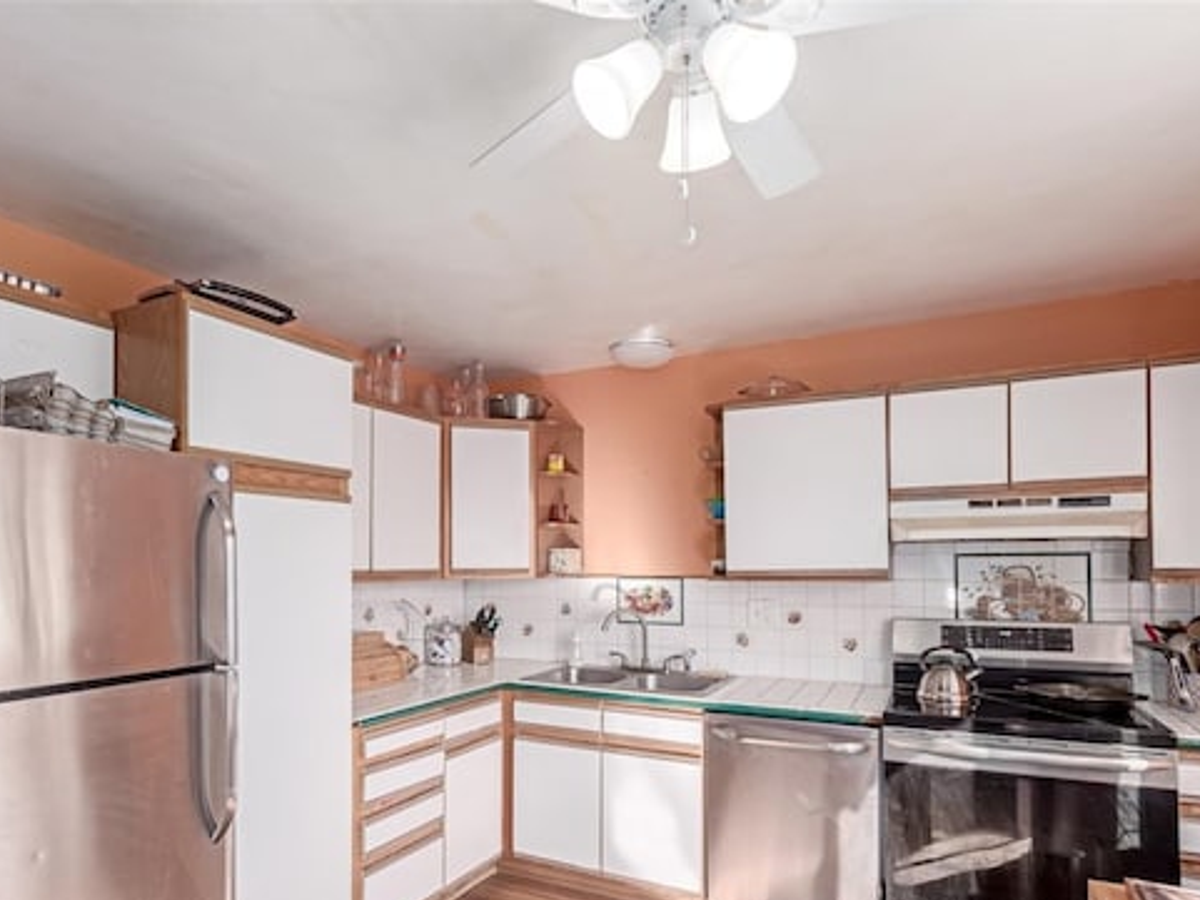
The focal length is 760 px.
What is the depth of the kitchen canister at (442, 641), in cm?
383.2
